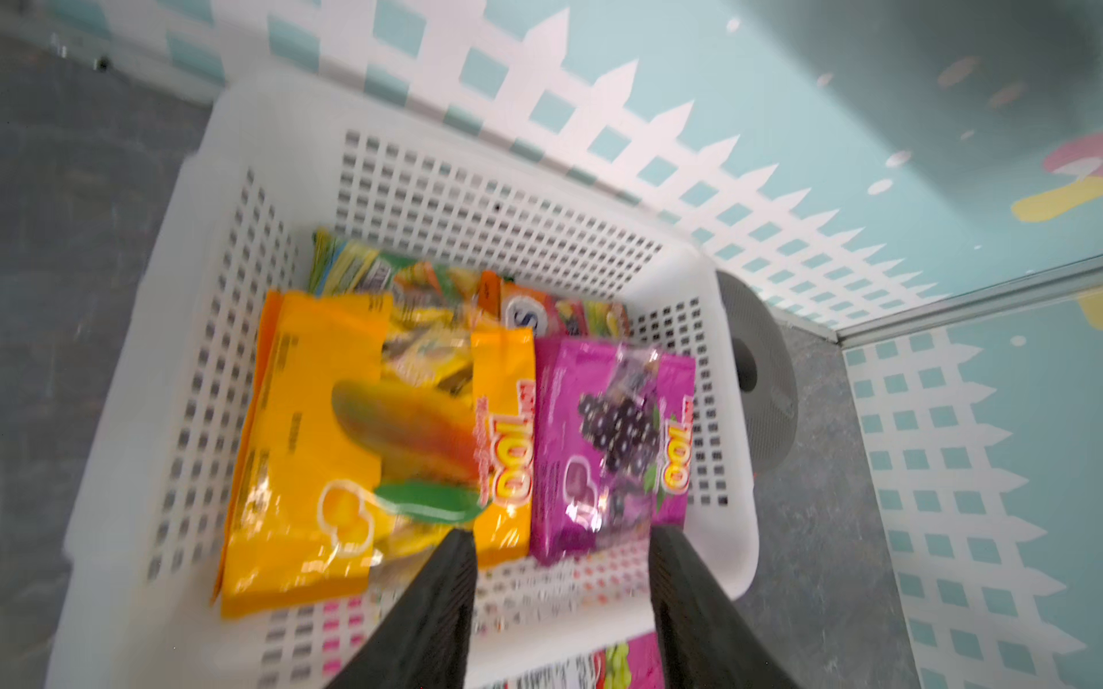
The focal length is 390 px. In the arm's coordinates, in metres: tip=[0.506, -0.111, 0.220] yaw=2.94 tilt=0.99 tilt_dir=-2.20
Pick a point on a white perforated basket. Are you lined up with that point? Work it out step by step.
White perforated basket: at (308, 156)
Where the gripper would land, going straight down: (422, 527)
Error right in the picture ≈ -0.088 m
Error up in the picture ≈ 0.183 m
Picture right, in the arm's axes = (cos(yaw), sin(yaw)) = (cos(2.94), sin(2.94)) = (-0.980, 0.200)
Picture up, in the arm's axes = (-sin(yaw), cos(yaw)) = (-0.200, -0.980)
Move = error right × picture right + error up × picture up = -0.088 × (-0.980, 0.200) + 0.183 × (-0.200, -0.980) = (0.050, -0.197) m
Target = tip + move = (0.506, -0.111) + (0.050, -0.197) = (0.556, -0.308) m
Distance to move = √(0.050² + (-0.197)²) = 0.203 m
Lined up (within 0.02 m)? 0.203 ≥ 0.02, so no
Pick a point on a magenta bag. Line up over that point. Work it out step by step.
Magenta bag: at (614, 393)
Where the gripper would land, going straight down: (422, 527)
Error right in the picture ≈ 0.122 m
Error up in the picture ≈ 0.078 m
Picture right, in the arm's axes = (cos(yaw), sin(yaw)) = (cos(2.94), sin(2.94)) = (-0.980, 0.200)
Picture up, in the arm's axes = (-sin(yaw), cos(yaw)) = (-0.200, -0.980)
Move = error right × picture right + error up × picture up = 0.122 × (-0.980, 0.200) + 0.078 × (-0.200, -0.980) = (-0.135, -0.052) m
Target = tip + move = (0.506, -0.111) + (-0.135, -0.052) = (0.371, -0.163) m
Distance to move = √((-0.135)² + (-0.052)²) = 0.145 m
Lined up before moving (within 0.02 m)? 0.145 ≥ 0.02, so no
